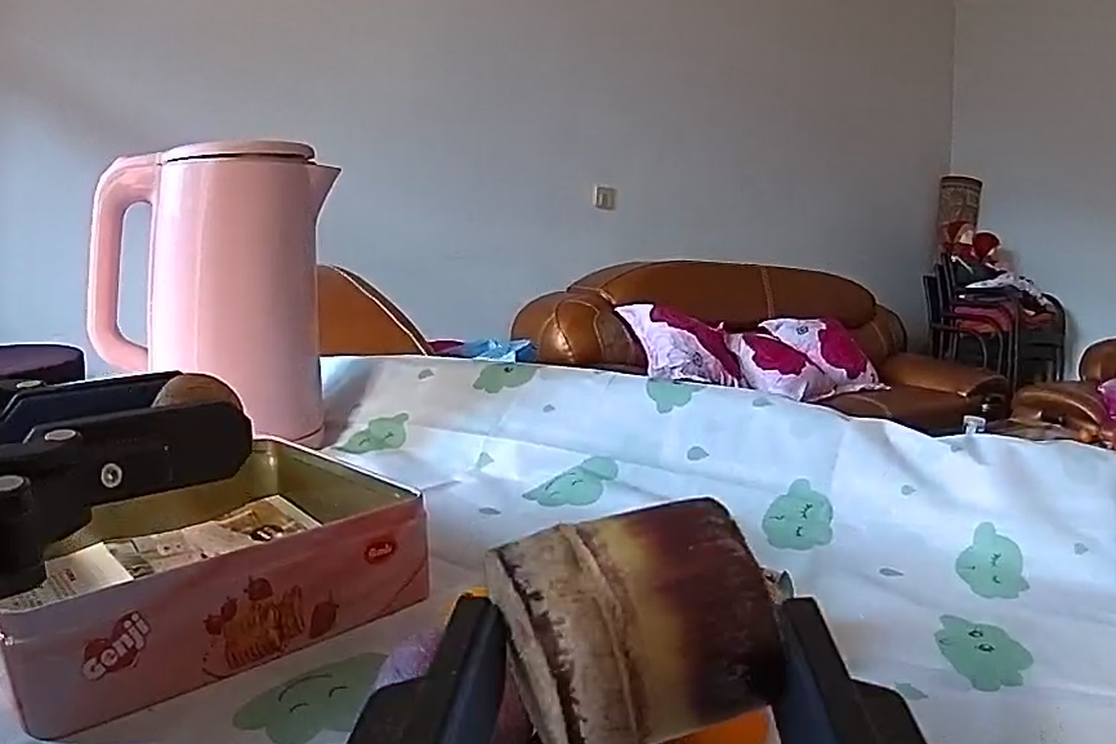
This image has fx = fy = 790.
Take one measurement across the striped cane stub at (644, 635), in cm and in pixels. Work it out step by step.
Actual span ≈ 3.2 cm
Edge pixels: (607, 517), (677, 738)
Span in pixels = √((677 − 607)² + (738 − 517)²) = 232 px
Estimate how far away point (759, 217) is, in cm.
362.1
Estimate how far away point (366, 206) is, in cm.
259.1
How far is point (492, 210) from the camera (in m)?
2.87
